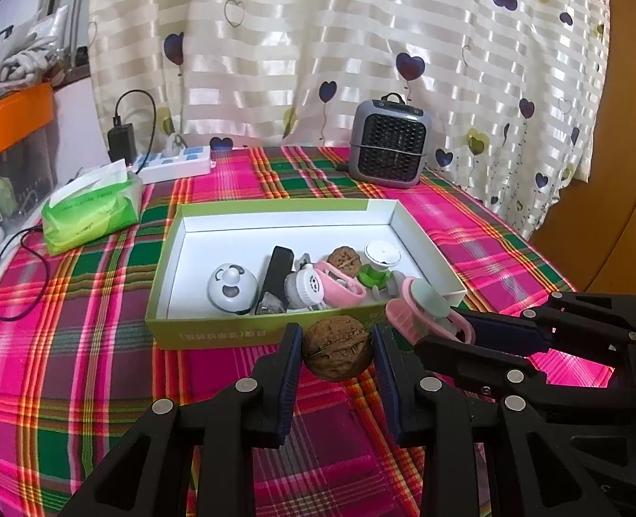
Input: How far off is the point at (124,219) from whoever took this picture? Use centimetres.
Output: 26.3 cm.
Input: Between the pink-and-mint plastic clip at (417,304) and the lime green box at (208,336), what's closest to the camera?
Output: The pink-and-mint plastic clip.
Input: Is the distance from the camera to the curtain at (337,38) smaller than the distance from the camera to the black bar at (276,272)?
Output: No.
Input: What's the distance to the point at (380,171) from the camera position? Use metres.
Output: 0.403 m.
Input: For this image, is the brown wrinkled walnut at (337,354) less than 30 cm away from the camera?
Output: Yes.
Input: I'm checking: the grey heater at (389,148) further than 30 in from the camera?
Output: No.
